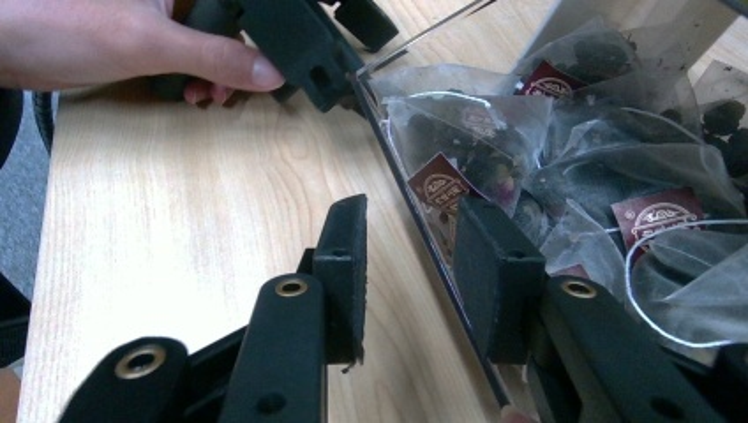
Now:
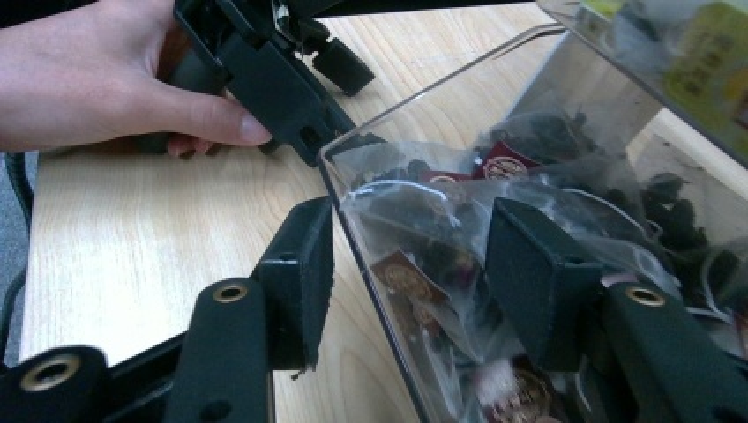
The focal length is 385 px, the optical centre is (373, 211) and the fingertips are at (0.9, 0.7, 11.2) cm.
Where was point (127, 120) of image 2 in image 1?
[139, 57]
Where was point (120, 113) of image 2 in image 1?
[132, 49]
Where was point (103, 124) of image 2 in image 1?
[114, 60]
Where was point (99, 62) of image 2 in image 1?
out of view
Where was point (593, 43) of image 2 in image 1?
out of view
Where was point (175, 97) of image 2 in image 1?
[187, 36]
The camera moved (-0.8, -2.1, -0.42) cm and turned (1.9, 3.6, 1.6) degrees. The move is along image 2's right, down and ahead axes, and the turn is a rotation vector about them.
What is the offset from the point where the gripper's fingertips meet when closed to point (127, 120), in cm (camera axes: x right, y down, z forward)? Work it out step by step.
Same point in image 1: (139, 57)
Lens distortion: small
Corrected for the turn = (139, 57) rotated by (-1.9, -3.6, -1.6) degrees = (104, 73)
Shift in y = 73 − 120 = -47 px
Pixels from centre = 73 − 211 = -138 px
Depth = (focal length × move down − pixels from centre × move ahead) ÷ shift = (385 × (-2.1) − (-138) × (-0.42)) ÷ (-47) = (-808.5 − 57.96) ÷ (-47) = -866.46 ÷ (-47) = 18.4 cm
Right of the camera ≈ -11.9 cm
Down from the camera ≈ -4.4 cm
Offset = (right, down, depth) − fingertips = (-11.9, -4.4, 18.4) − (0.9, 0.7, 11.2) = (-12.8, -5.1, 7.2) cm
Between the fingers? no
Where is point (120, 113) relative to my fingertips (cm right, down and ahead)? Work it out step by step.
Same point in image 1: (132, 49)
Lens distortion: small
Corrected for the turn = (132, 49) rotated by (-1.9, -3.6, -1.6) degrees = (96, 65)
Shift in y = 65 − 113 = -48 px
Pixels from centre = 65 − 211 = -146 px
Depth = (focal length × move down − pixels from centre × move ahead) ÷ shift = (385 × (-2.1) − (-146) × (-0.42)) ÷ (-48) = (-808.5 − 61.32) ÷ (-48) = -869.82 ÷ (-48) = 18.1 cm
Right of the camera = (x − centre x) × depth ÷ focal length = (120 − 373) × 18.1 ÷ 385 = -11.9 cm
Down from the camera = (y − centre y) × depth ÷ focal length = (113 − 211) × 18.1 ÷ 385 = -4.6 cm
Offset = (right, down, depth) − fingertips = (-11.9, -4.6, 18.1) − (0.9, 0.7, 11.2) = (-12.8, -5.3, 6.9) cm
Between the fingers? no
